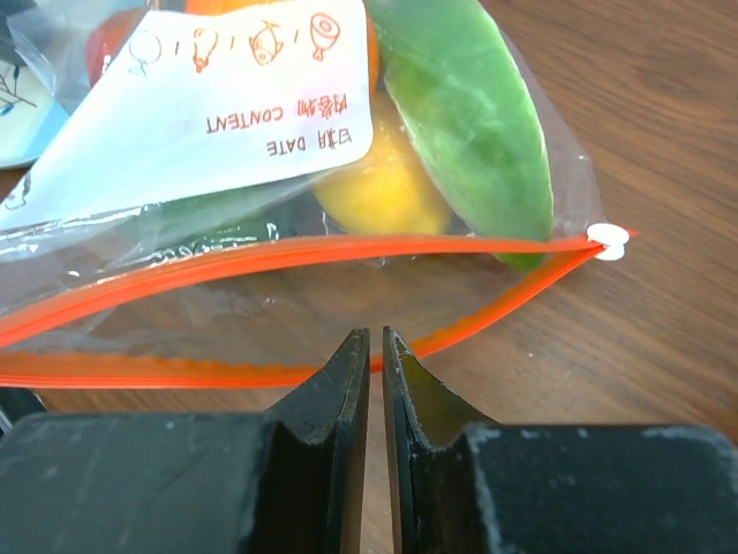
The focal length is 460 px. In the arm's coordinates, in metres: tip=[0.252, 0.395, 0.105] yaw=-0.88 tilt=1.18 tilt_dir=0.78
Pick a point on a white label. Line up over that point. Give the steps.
White label: at (219, 104)
Spot straight below the gripper: (412, 368)
Offset right in the image ≈ -0.055 m
Offset up in the image ≈ 0.086 m
Image right, in the arm's axes = (cos(yaw), sin(yaw)) = (cos(-0.88), sin(-0.88)) = (0.637, -0.771)
Image up, in the arm's axes = (-sin(yaw), cos(yaw)) = (0.771, 0.637)
Move = offset right · image right + offset up · image up = -0.055 · (0.637, -0.771) + 0.086 · (0.771, 0.637) = (0.031, 0.097) m
Goal = tip + move = (0.252, 0.395) + (0.031, 0.097) = (0.283, 0.492) m
Distance to move = √(0.031² + 0.097²) = 0.102 m
Already lined up (within 0.02 m)? 0.102 ≥ 0.02, so no
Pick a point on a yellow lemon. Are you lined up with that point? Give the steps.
Yellow lemon: at (381, 185)
Spot straight below the gripper: (412, 368)
Offset right in the image ≈ -0.006 m
Offset up in the image ≈ 0.076 m
Image right, in the arm's axes = (cos(yaw), sin(yaw)) = (cos(-0.88), sin(-0.88)) = (0.637, -0.771)
Image up, in the arm's axes = (-sin(yaw), cos(yaw)) = (0.771, 0.637)
Move = offset right · image right + offset up · image up = -0.006 · (0.637, -0.771) + 0.076 · (0.771, 0.637) = (0.055, 0.053) m
Goal = tip + move = (0.252, 0.395) + (0.055, 0.053) = (0.307, 0.448) m
Distance to move = √(0.055² + 0.053²) = 0.076 m
Lined up (within 0.02 m)? 0.076 ≥ 0.02, so no
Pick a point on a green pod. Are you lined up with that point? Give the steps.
Green pod: at (461, 104)
Spot straight below the gripper: (412, 368)
Offset right in the image ≈ 0.032 m
Offset up in the image ≈ 0.108 m
Image right, in the arm's axes = (cos(yaw), sin(yaw)) = (cos(-0.88), sin(-0.88)) = (0.637, -0.771)
Image up, in the arm's axes = (-sin(yaw), cos(yaw)) = (0.771, 0.637)
Move = offset right · image right + offset up · image up = 0.032 · (0.637, -0.771) + 0.108 · (0.771, 0.637) = (0.104, 0.044) m
Goal = tip + move = (0.252, 0.395) + (0.104, 0.044) = (0.356, 0.439) m
Distance to move = √(0.104² + 0.044²) = 0.113 m
Lined up (within 0.02 m)? 0.113 ≥ 0.02, so no
